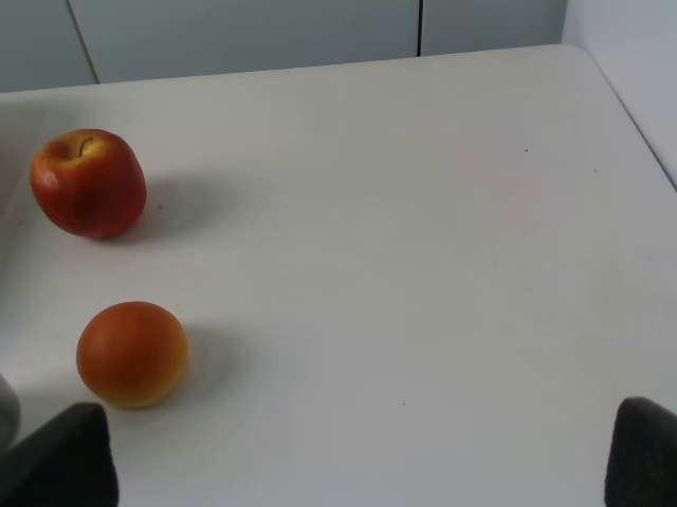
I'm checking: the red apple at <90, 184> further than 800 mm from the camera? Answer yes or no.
no

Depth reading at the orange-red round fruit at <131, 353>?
389 mm

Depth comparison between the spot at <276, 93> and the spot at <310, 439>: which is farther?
the spot at <276, 93>

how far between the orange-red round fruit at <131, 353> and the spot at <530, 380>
251 mm

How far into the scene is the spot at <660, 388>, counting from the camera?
413 mm

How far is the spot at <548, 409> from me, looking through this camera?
407 mm

